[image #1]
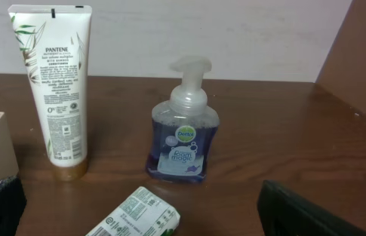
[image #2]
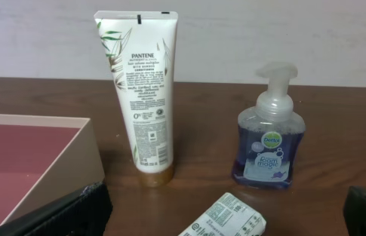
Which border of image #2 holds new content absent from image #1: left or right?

left

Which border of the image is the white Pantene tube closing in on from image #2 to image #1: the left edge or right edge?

left edge

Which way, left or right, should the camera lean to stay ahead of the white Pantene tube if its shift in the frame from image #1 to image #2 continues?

right

